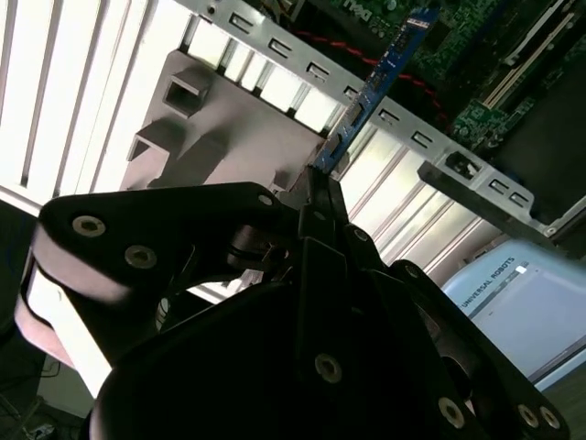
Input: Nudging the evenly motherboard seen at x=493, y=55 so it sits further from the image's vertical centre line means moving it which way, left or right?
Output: right
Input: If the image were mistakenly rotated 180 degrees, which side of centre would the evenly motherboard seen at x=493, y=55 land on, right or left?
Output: left
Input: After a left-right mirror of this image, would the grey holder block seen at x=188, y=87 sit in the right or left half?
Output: right
